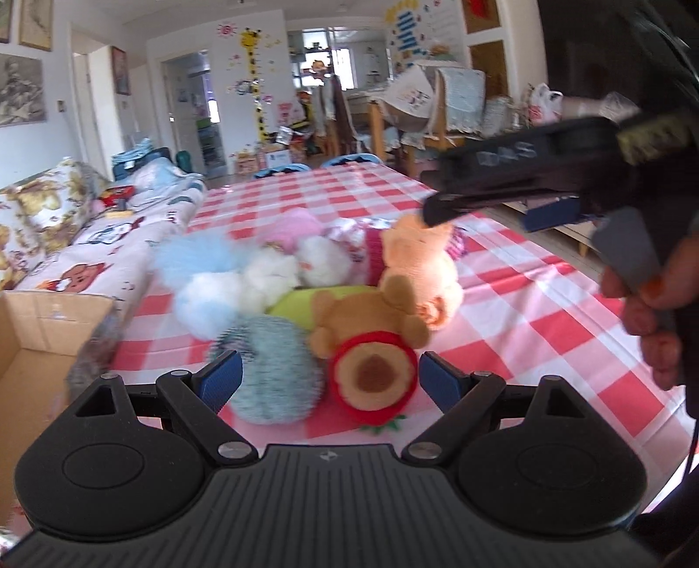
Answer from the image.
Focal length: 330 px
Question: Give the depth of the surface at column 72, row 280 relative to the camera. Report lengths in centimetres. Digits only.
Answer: 75.8

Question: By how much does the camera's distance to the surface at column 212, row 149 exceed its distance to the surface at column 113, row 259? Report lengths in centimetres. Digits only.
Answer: 379.5

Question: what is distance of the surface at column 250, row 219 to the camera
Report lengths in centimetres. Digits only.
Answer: 63.8

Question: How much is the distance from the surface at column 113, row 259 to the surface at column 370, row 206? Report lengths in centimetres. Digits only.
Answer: 77.7

